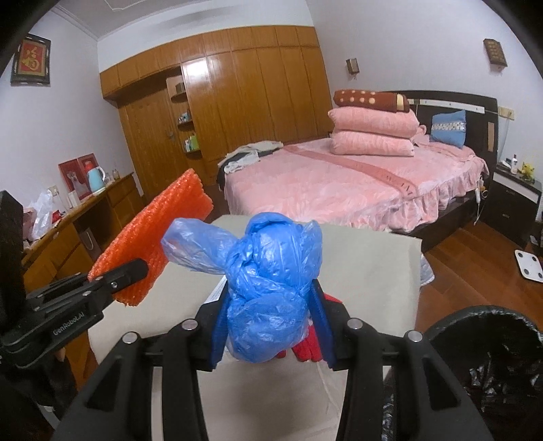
I'd like the distance from the camera to the spot at pixel (138, 331).

approx. 31.0 centimeters

Find the distance between the red cloth at (306, 349) and the camera.

approx. 23.4 centimeters

How much distance separates the camera from the spot at pixel (320, 140)?

approx. 213.6 centimeters

distance from camera to the crumpled blue plastic bag at (268, 285)?

approx. 10.2 centimeters

Is the spot at pixel (285, 300) less than 4.5 centimeters away from where the picture was taken? True or false?

false

